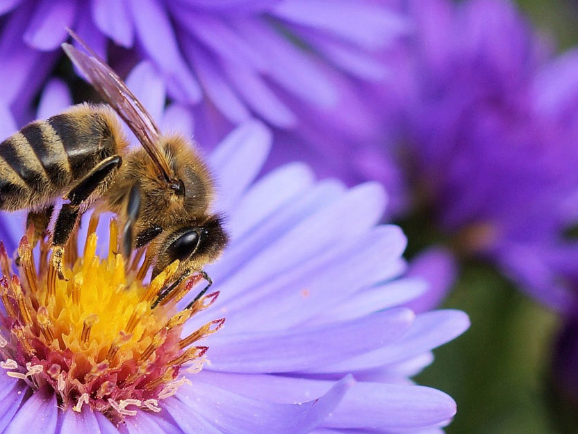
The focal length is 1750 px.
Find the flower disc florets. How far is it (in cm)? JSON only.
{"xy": [94, 327], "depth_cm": 9.1}
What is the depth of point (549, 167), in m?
0.123
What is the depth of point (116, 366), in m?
0.090
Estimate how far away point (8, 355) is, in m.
0.090
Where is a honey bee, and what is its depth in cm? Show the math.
Location: (110, 175)
Edge pixels: (11, 135), (227, 234)
Span in the image = sqrt((227 - 11)^2 + (234 - 135)^2) = 238 px
Physical span: about 1.2 cm
Distance from the camera = focal length * physical span / span in the image = 1750 * 1.2 / 238 = 8.8 cm
